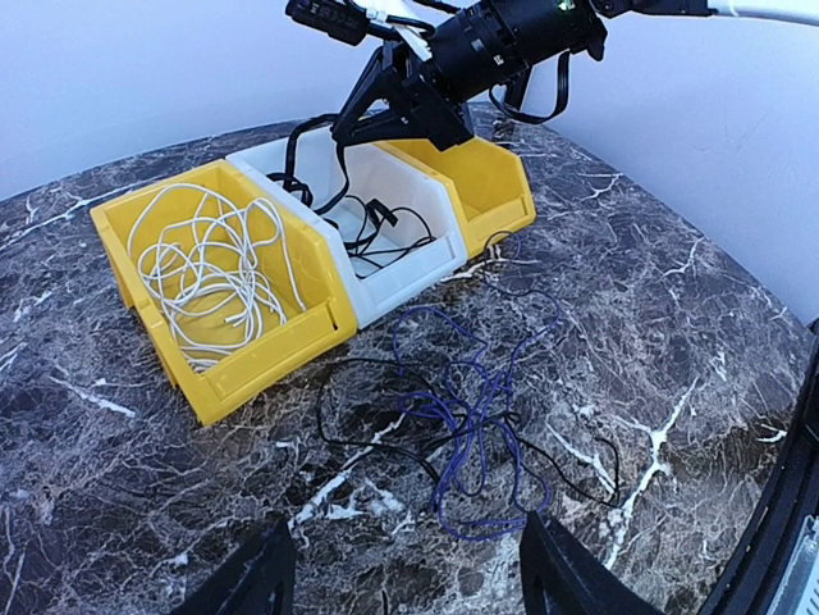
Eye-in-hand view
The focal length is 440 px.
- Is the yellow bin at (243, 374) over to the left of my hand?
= Yes
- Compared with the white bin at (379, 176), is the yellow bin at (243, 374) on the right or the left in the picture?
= left
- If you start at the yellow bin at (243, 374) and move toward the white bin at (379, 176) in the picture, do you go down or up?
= up
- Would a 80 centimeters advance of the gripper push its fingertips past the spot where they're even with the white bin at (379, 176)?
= Yes
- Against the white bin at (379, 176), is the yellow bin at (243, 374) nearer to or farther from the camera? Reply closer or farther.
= closer
